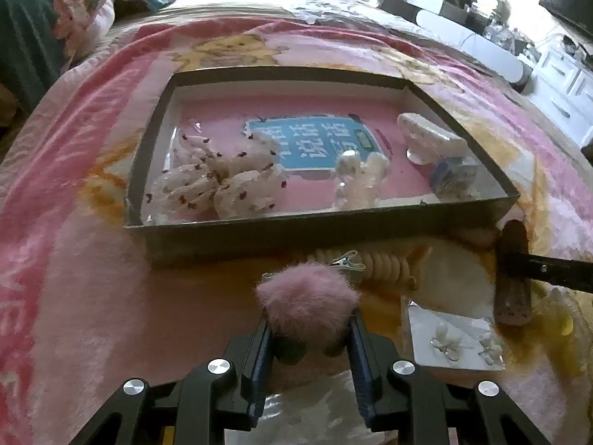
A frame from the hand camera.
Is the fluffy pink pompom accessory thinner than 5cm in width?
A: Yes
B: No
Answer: A
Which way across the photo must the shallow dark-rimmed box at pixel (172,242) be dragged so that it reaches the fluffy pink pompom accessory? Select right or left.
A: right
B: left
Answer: A
